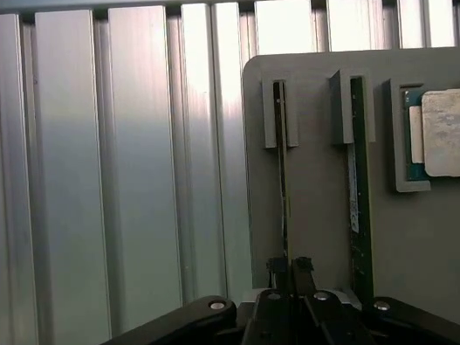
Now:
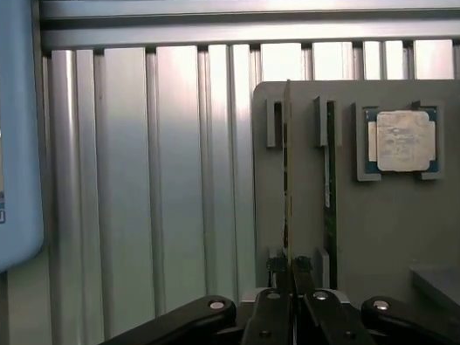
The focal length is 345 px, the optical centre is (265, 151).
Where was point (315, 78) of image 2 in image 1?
[331, 47]
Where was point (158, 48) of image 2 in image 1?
[111, 10]
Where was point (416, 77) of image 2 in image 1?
out of view
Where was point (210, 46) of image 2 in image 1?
[184, 6]
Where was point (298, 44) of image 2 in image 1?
[308, 1]
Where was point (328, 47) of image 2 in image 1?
[349, 4]
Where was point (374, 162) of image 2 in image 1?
[420, 165]
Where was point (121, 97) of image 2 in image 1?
[61, 80]
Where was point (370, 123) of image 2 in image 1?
[412, 109]
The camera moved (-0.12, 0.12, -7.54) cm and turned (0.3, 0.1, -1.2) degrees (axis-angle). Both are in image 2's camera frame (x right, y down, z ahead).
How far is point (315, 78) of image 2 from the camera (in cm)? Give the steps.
Match in image 1: (331, 47)
Lens distortion: small
Without the rotation = (331, 47) rotated by (-0.3, -0.1, 1.2) degrees = (332, 50)
Disparity in y = 50 − 78 = -28 px
Pixels from centre = 50 − 151 = -101 px
Depth = (focal length × move down − pixels from centre × move ahead) / disparity = (345 × 0.12 − (-101) × (-7.54)) / (-28) = (41.4 − 761.54) / (-28) = -720.14 / (-28) = 25.7 cm
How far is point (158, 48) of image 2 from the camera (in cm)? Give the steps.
Match in image 1: (111, 10)
Lens distortion: small
Without the rotation = (111, 10) rotated by (-0.3, -0.1, 1.2) degrees = (114, 9)
Disparity in x = 114 − 158 = -44 px
Pixels from centre = 114 − 265 = -151 px
Depth = (focal length × move right − pixels from centre × move ahead) / disparity = (345 × (-0.12) − (-151) × (-7.54)) / (-44) = (-41.4 − 1138.54) / (-44) = -1179.94 / (-44) = 26.8 cm
